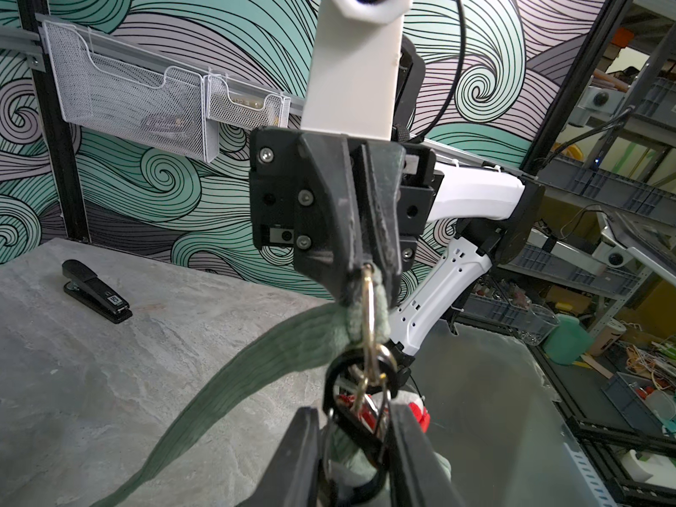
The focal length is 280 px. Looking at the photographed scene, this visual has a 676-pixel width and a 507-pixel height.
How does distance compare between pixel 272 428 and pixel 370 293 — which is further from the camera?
pixel 272 428

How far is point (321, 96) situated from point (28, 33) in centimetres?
75.2

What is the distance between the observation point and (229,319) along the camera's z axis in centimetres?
63.0

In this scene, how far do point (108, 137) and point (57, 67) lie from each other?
146 millimetres

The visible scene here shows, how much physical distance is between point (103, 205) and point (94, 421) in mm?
525

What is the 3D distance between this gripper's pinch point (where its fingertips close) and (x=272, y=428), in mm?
439

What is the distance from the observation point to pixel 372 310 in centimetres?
8.9

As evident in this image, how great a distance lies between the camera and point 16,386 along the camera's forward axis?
43.0cm

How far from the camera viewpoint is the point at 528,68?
1.861ft

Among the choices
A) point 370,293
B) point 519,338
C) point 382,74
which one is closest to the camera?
point 370,293

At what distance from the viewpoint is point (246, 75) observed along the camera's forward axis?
0.600 metres

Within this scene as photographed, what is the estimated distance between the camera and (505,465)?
499mm

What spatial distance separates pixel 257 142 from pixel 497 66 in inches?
25.17

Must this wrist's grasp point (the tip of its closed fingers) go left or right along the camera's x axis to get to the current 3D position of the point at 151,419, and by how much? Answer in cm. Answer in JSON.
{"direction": "left", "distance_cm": 28.1}

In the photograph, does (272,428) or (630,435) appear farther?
(630,435)

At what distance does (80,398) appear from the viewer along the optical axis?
43.6cm

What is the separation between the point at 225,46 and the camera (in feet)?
1.904

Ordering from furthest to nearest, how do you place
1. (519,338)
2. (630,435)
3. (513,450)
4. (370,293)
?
1. (519,338)
2. (630,435)
3. (513,450)
4. (370,293)

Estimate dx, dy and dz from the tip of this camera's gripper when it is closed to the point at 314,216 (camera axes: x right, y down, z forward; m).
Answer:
(-0.017, -0.070, 0.053)

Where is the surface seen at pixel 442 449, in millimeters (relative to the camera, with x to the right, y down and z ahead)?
(188, 330, 496)

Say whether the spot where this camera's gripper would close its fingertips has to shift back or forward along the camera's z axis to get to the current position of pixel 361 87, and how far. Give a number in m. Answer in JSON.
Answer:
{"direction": "forward", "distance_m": 0.051}

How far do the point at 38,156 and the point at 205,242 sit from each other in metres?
0.358

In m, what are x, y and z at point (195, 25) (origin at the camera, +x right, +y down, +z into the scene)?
(-0.271, -0.409, 0.568)

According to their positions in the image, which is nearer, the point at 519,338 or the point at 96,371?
the point at 96,371

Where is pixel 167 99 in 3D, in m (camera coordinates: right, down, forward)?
(-0.316, -0.269, 0.551)

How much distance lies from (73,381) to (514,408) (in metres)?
0.832

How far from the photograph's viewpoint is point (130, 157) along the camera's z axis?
2.253 feet
